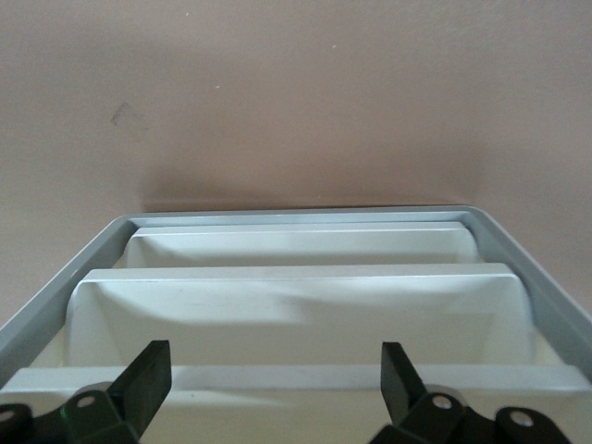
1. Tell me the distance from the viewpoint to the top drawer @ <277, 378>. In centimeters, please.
It's roughly 15.0 cm from the lens.
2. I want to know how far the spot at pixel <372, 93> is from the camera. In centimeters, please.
24.0 cm, roughly.
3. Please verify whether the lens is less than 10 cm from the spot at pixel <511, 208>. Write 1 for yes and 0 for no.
0
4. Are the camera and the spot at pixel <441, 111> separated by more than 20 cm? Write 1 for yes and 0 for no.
1
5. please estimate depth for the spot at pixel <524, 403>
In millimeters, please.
The spot at pixel <524, 403> sits about 145 mm away.
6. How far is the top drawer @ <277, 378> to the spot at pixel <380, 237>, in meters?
Roughly 0.146 m in a straight line.
